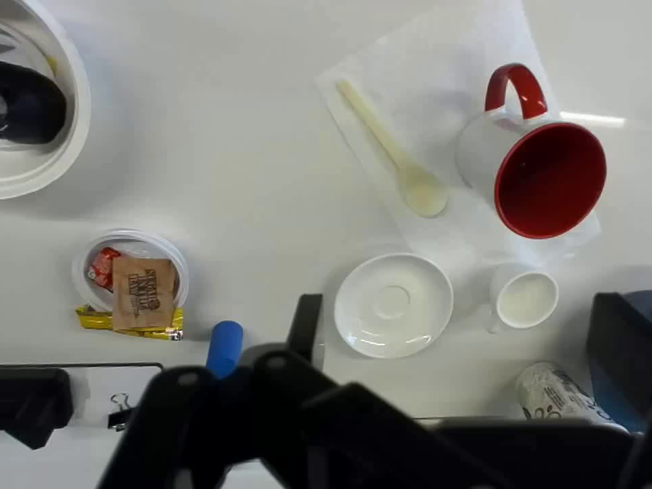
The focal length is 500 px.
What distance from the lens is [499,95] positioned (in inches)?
15.82

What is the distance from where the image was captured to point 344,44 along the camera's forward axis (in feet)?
1.321

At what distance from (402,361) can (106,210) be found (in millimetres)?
327

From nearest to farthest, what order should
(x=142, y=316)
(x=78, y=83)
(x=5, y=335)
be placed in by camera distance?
(x=78, y=83)
(x=142, y=316)
(x=5, y=335)

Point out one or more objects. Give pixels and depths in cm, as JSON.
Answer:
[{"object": "smooth plastic spoon", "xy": [396, 152], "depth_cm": 44.0}, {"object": "shiny saucer", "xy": [394, 305], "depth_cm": 50.4}, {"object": "glossy ceramic mug", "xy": [535, 170], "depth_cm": 41.7}, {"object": "matt paper napkin", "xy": [435, 89], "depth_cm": 42.2}]

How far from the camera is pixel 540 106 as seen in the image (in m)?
0.344

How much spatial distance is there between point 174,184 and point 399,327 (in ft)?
0.847

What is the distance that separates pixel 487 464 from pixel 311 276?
0.407m

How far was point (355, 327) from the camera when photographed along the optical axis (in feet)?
1.635

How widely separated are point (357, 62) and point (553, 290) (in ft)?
0.942

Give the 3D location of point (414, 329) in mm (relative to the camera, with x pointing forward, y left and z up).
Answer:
(515, -93, -89)

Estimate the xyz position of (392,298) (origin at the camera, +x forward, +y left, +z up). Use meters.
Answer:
(0.501, -0.068, -0.055)

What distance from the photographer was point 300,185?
448 mm

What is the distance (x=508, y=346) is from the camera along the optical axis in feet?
1.792

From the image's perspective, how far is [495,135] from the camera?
0.375 meters

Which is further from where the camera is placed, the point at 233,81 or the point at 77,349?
the point at 77,349

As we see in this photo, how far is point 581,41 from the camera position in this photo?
1.364ft

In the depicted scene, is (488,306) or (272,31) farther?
(488,306)
